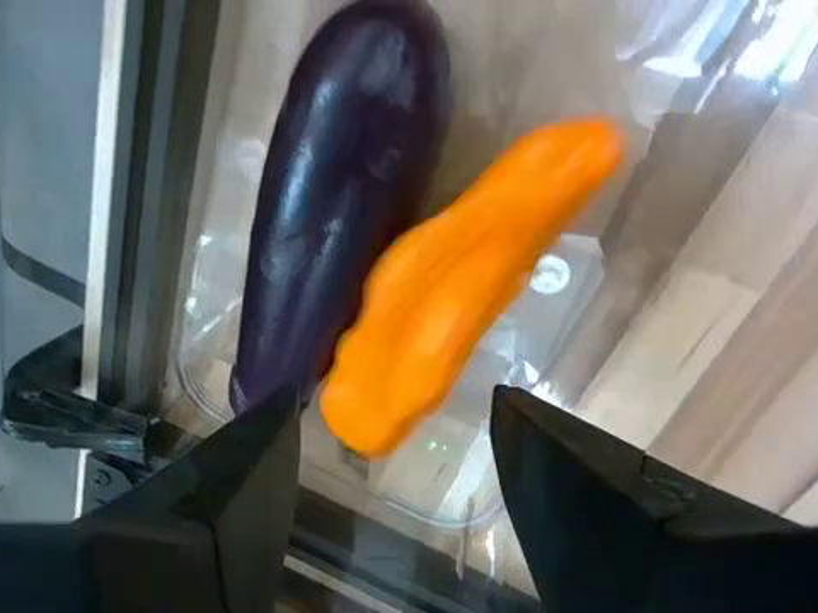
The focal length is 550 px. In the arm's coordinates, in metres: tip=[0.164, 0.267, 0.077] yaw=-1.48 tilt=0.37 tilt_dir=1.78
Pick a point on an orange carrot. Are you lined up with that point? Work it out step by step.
Orange carrot: at (469, 256)
Spot straight below the gripper: (442, 326)
Gap right in the picture ~ 0.006 m
Gap up in the picture ~ 0.019 m
Picture right, in the arm's axes = (cos(yaw), sin(yaw)) = (cos(-1.48), sin(-1.48)) = (0.091, -0.996)
Picture up, in the arm's axes = (-sin(yaw), cos(yaw)) = (0.996, 0.091)
Move = gap right * picture right + gap up * picture up = 0.006 * (0.091, -0.996) + 0.019 * (0.996, 0.091) = (0.019, -0.004) m
New position = tip + move = (0.164, 0.267) + (0.019, -0.004) = (0.183, 0.263) m
Distance to move = sqrt(0.019**2 + (-0.004)**2) = 0.019 m
Lined up (within 0.02 m)? 0.019 < 0.02, so yes
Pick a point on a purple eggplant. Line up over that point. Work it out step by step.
Purple eggplant: at (334, 203)
Spot straight below the gripper: (442, 326)
Gap right in the picture ~ -0.029 m
Gap up in the picture ~ 0.030 m
Picture right, in the arm's axes = (cos(yaw), sin(yaw)) = (cos(-1.48), sin(-1.48)) = (0.091, -0.996)
Picture up, in the arm's axes = (-sin(yaw), cos(yaw)) = (0.996, 0.091)
Move = gap right * picture right + gap up * picture up = -0.029 * (0.091, -0.996) + 0.030 * (0.996, 0.091) = (0.027, 0.032) m
New position = tip + move = (0.164, 0.267) + (0.027, 0.032) = (0.191, 0.299) m
Distance to move = sqrt(0.027**2 + 0.032**2) = 0.042 m
Lined up before the move (within 0.02 m)? 0.042 >= 0.02, so no
